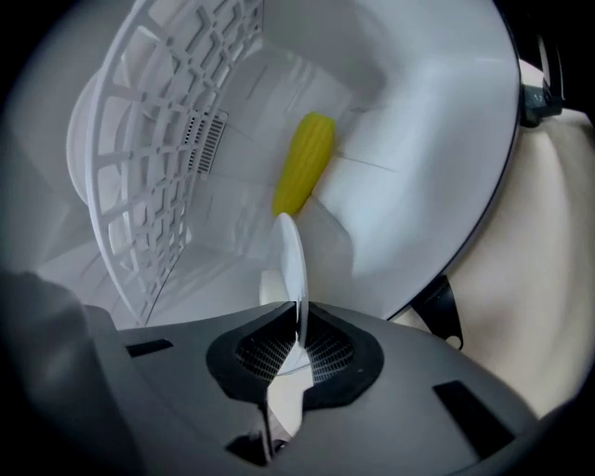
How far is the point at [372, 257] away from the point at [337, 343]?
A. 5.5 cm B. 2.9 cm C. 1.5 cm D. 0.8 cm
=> A.
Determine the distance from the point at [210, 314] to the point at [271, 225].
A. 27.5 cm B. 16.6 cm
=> B.
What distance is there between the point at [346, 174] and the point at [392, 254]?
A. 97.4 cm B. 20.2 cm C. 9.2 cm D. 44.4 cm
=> C.
